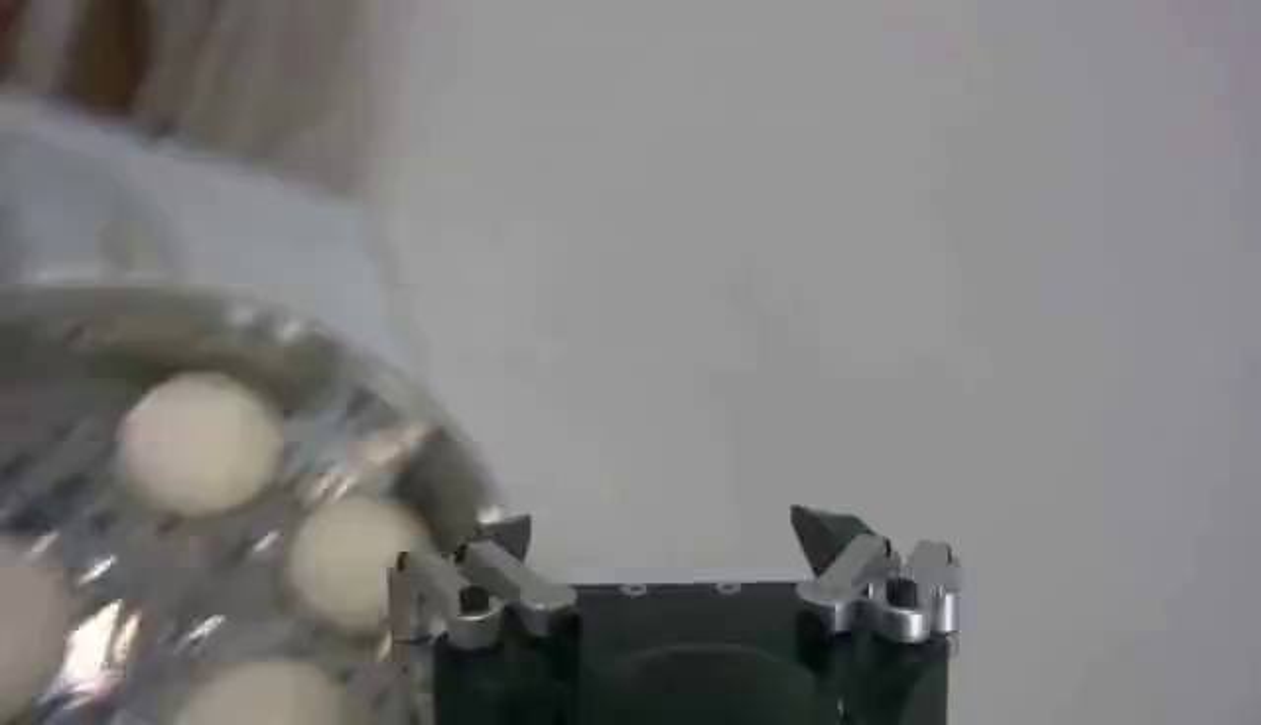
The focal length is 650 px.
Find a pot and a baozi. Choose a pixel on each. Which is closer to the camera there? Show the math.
Pot: at (422, 444), depth ~ 39.5 cm
Baozi: at (196, 442), depth ~ 32.1 cm
Compare the depths: 32.1 < 39.5
Answer: baozi
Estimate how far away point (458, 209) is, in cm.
71.6
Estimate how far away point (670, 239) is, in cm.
51.8
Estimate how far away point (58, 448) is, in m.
0.315
